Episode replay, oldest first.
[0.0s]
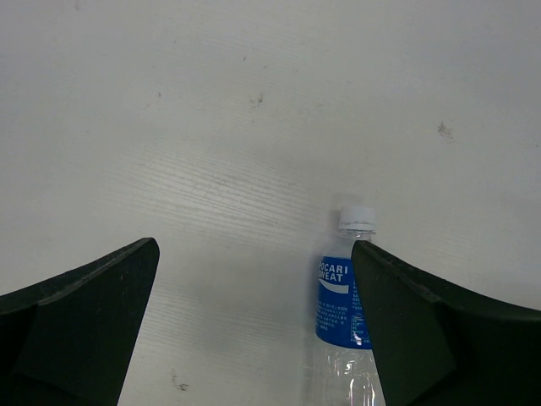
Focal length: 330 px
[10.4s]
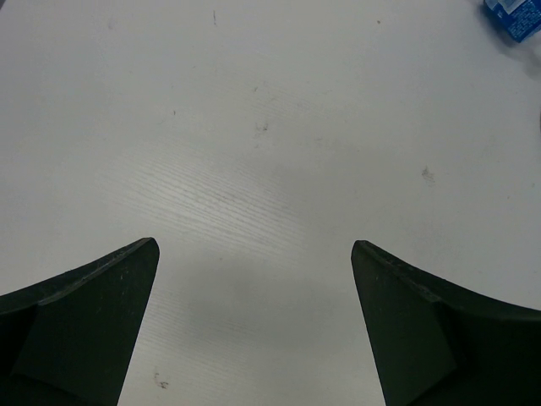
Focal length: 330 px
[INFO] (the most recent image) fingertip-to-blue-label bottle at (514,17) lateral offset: 28.7 cm right
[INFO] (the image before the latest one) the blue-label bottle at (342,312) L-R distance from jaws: 6.4 cm right
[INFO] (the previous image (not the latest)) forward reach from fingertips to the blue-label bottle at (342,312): 1.9 cm
